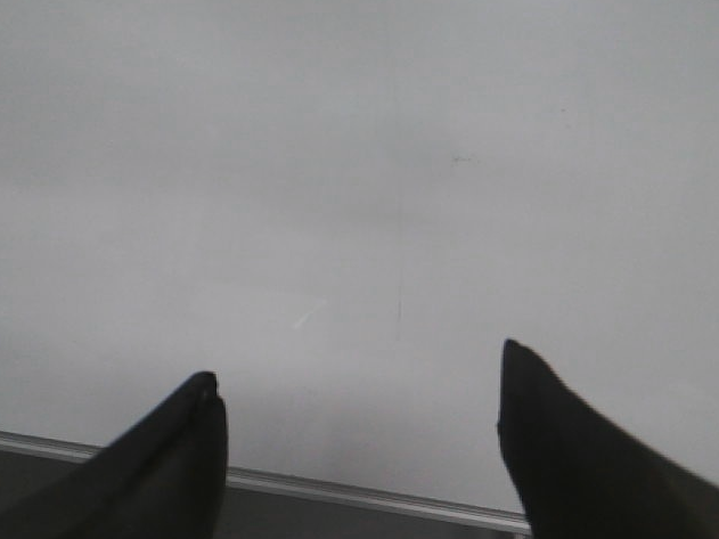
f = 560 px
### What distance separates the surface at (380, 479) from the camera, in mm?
362 millimetres

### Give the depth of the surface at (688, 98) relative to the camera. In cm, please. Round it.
27 centimetres

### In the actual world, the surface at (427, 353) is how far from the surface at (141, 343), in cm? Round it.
17 centimetres

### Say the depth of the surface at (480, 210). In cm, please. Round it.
29 centimetres

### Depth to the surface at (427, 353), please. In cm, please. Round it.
33 centimetres

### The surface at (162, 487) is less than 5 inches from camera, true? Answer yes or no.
yes

